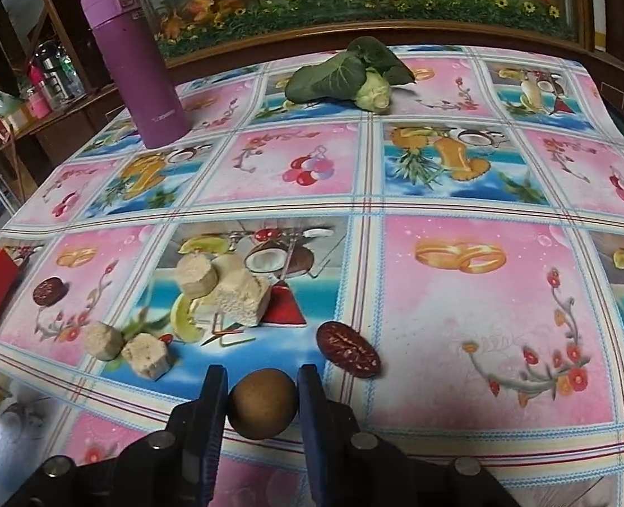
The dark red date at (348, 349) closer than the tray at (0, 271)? Yes
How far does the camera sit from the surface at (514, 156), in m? About 0.248 m
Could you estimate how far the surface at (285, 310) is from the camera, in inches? About 6.8 in
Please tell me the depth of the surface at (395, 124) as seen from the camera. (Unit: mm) About 309 mm
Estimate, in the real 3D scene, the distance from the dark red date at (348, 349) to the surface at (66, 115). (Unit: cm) About 161.2 cm
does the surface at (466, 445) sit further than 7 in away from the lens No
